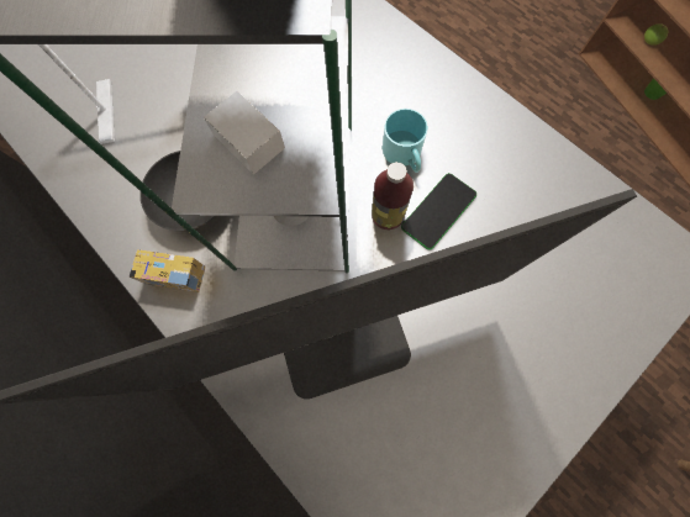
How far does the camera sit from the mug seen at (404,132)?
34.8in
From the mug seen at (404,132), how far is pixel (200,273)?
20.0in
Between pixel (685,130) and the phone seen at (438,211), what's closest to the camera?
the phone seen at (438,211)
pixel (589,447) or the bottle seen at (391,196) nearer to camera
the bottle seen at (391,196)
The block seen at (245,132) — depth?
20.0in
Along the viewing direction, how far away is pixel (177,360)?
16.2in
